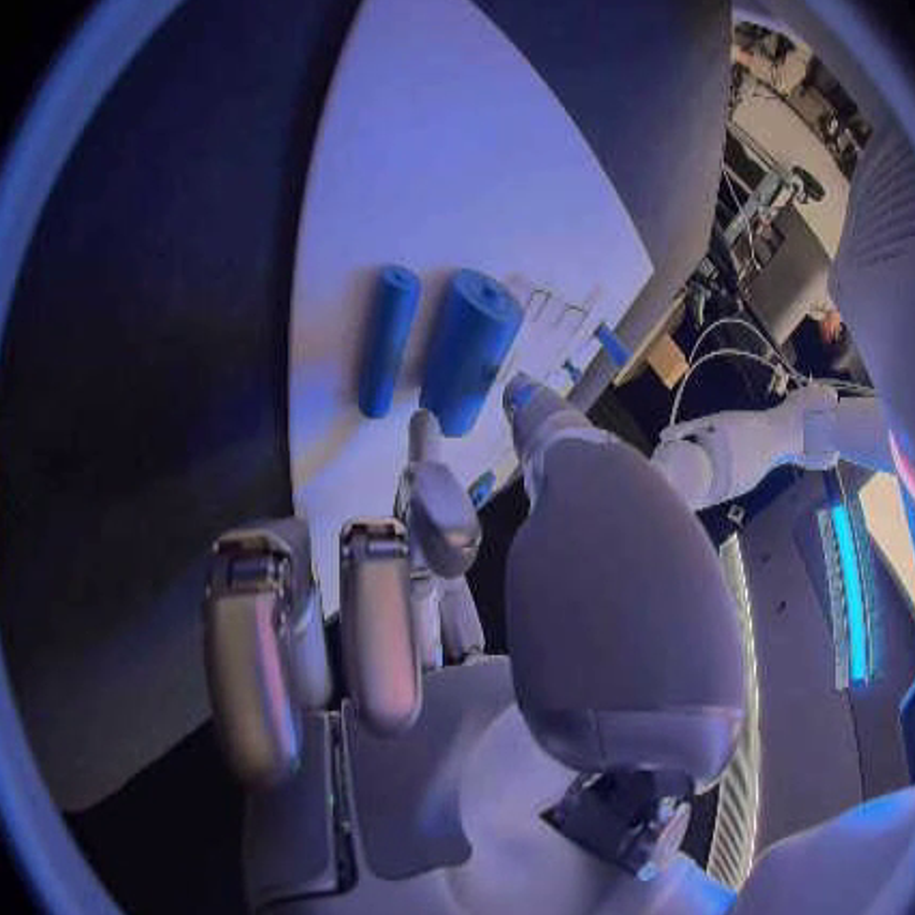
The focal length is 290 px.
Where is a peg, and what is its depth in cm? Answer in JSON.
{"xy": [387, 336], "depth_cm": 8.8}
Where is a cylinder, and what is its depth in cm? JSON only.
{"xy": [469, 351], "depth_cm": 10.9}
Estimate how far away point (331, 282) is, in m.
0.075
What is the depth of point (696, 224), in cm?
28.4
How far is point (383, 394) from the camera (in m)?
0.104
